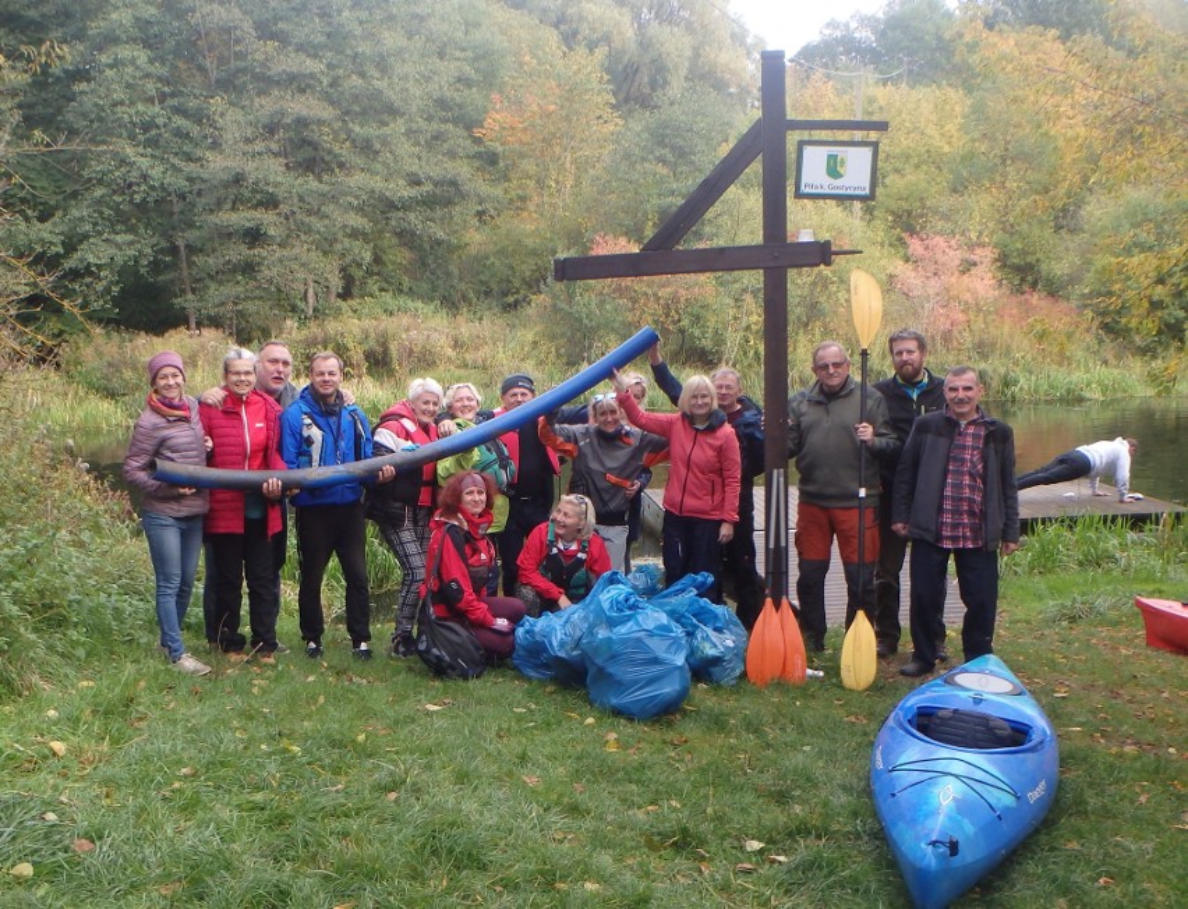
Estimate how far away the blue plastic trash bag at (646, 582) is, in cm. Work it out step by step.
Opposite edges: (626, 576), (663, 576)
Physical size ≈ 20.7 cm
Apparent size = 663 - 626 = 37 px
Focal length ≈ 1070 px
Depth = focal length * physical size / apparent size = 1070 * 20.7 / 37 = 598.6 cm
